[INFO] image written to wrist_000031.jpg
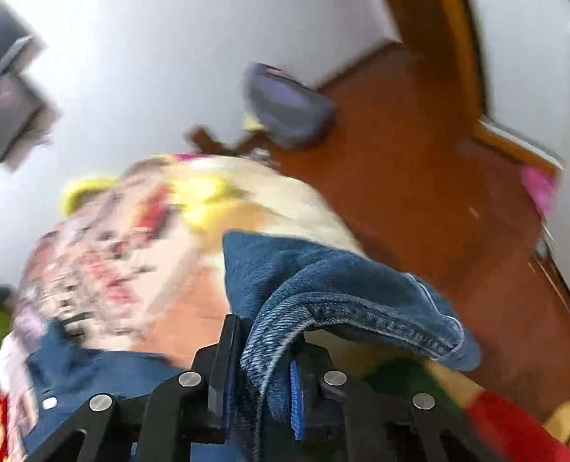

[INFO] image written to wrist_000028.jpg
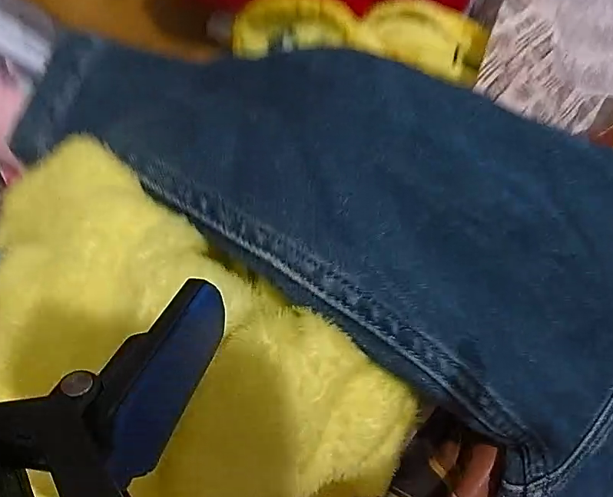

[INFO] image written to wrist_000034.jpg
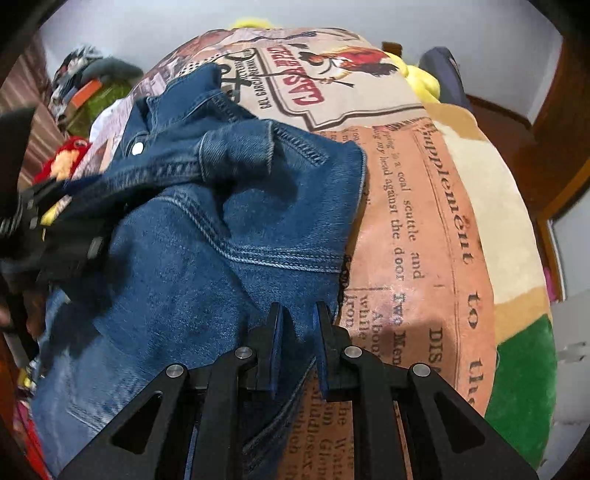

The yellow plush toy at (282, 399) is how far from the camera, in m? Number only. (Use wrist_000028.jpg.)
0.142
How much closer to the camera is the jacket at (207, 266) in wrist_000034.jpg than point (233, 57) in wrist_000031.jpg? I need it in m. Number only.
1.184
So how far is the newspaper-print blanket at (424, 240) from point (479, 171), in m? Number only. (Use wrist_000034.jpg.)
0.115
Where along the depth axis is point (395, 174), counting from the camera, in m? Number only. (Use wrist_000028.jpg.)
0.194
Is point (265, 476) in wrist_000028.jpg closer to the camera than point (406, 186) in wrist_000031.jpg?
yes
